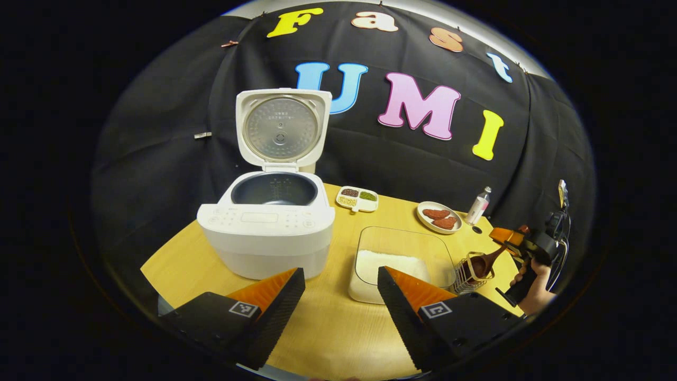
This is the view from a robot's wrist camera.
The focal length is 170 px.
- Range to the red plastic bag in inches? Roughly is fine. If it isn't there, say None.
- None
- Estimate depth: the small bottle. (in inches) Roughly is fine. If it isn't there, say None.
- 20 in
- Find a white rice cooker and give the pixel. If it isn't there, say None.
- <266, 233>
